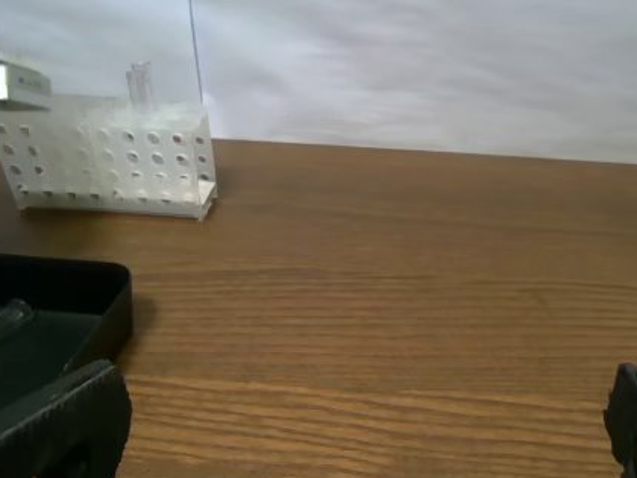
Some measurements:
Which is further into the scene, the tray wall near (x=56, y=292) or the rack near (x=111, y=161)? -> the rack
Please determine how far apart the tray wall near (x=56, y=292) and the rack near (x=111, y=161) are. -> 15.1 centimeters
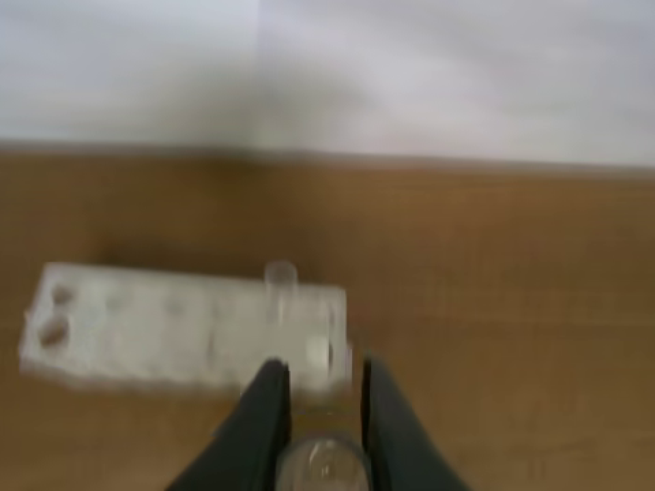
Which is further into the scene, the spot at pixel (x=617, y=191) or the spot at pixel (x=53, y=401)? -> the spot at pixel (x=617, y=191)
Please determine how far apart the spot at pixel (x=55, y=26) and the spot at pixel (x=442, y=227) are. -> 33.1 centimeters
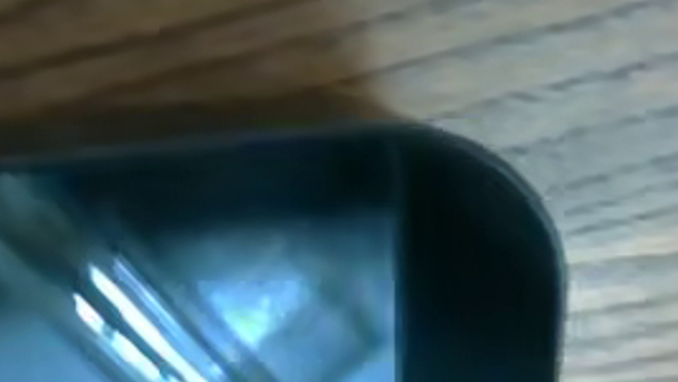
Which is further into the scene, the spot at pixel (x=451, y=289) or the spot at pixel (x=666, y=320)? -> the spot at pixel (x=666, y=320)
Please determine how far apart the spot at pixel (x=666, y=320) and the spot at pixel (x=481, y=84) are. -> 5.8 centimeters
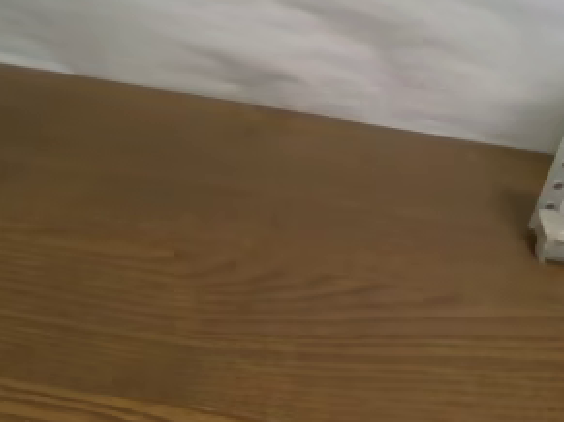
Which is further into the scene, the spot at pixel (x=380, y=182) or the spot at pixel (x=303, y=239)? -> the spot at pixel (x=380, y=182)
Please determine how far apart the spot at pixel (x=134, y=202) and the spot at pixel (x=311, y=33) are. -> 24.4 centimeters
